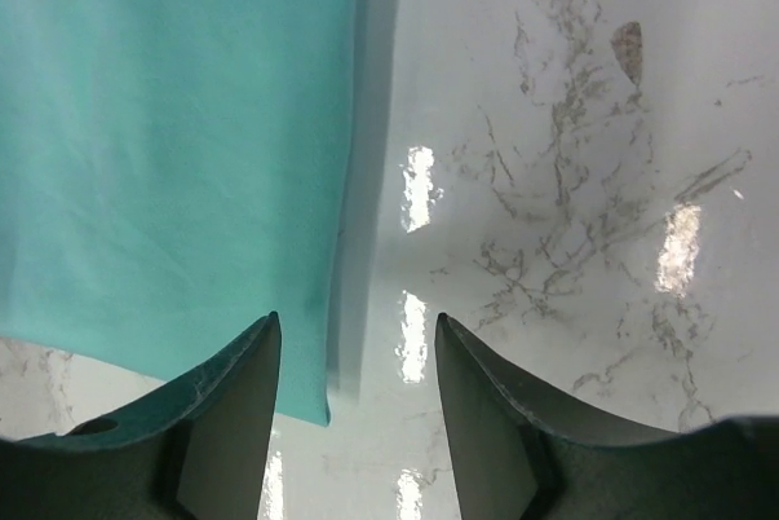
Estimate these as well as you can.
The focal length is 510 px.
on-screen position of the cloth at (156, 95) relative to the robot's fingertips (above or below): above
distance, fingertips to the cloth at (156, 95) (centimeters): 12.0
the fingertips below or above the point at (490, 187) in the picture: below
